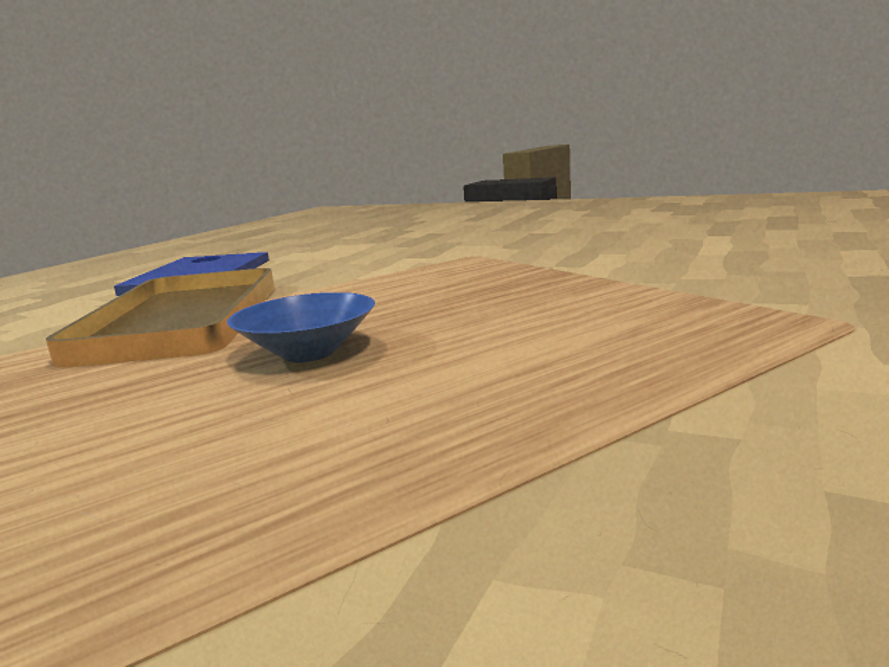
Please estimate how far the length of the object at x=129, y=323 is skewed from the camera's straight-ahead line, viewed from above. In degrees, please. ~2 degrees
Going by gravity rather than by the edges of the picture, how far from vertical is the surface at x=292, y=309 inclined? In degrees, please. ~45 degrees
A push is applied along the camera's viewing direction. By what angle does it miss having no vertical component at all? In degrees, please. ~17 degrees
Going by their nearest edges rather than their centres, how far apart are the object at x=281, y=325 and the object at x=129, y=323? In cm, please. ~3 cm
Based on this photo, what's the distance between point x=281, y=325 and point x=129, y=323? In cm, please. ~18 cm
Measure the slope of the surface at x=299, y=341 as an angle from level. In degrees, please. ~45 degrees
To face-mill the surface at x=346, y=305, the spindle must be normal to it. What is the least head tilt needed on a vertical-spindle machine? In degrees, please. ~45 degrees
